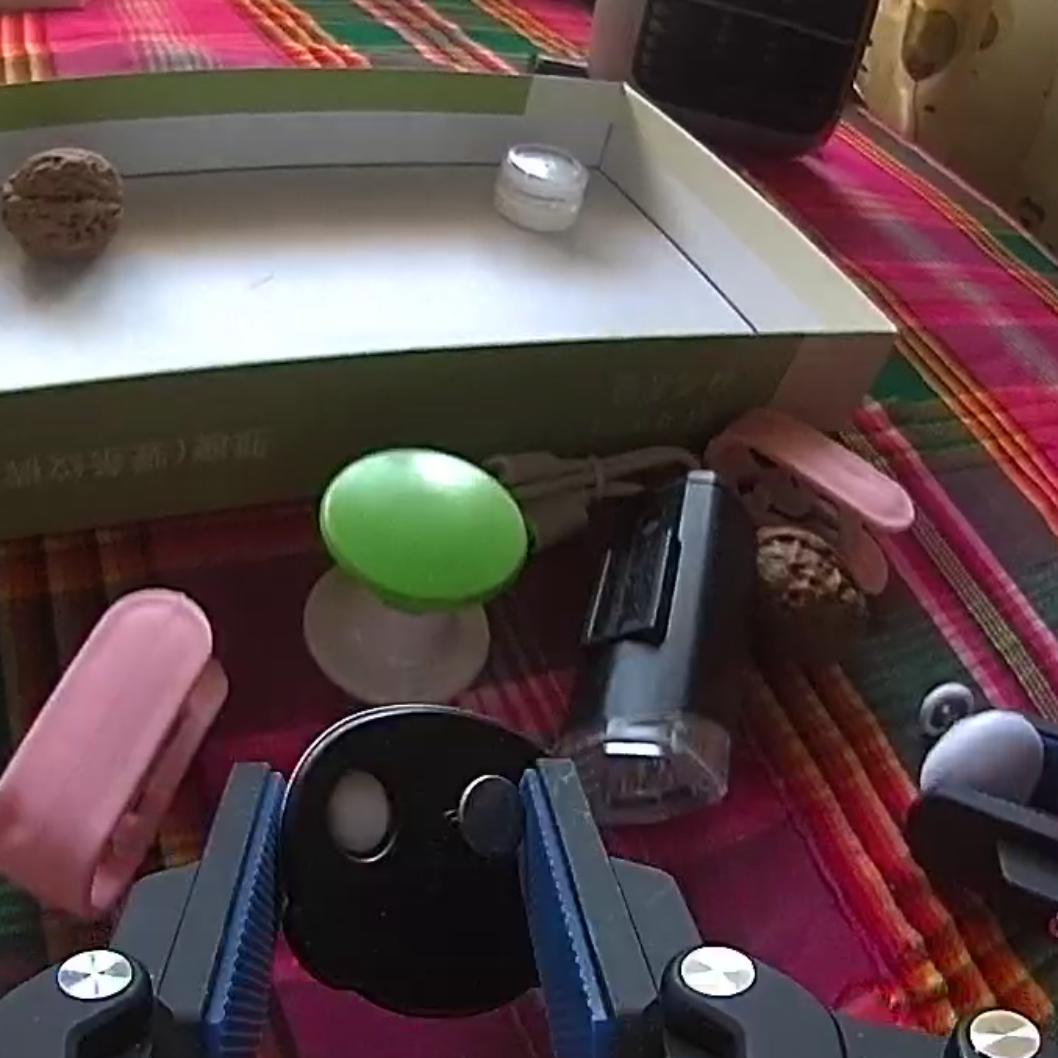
- 2 cm of clearance, enough for the green knob? Write 1 for yes and 0 for no.
- 0
- If you stretched a string from the pink clip @ 82,796 straight to the walnut @ 64,197, how long would it be, in centimetres? Tell me briefly.
- approx 16.0 cm
- The green knob and the walnut @ 64,197: which is further from the camera? Answer in a sentence.
- My answer is the walnut.
